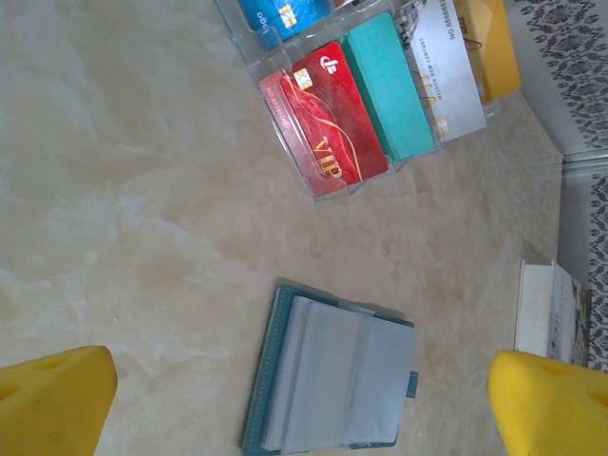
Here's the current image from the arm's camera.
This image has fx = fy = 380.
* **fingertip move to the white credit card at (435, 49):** 3.1 inches to the right, 2.8 inches up, 6.9 inches forward
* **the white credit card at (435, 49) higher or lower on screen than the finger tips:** higher
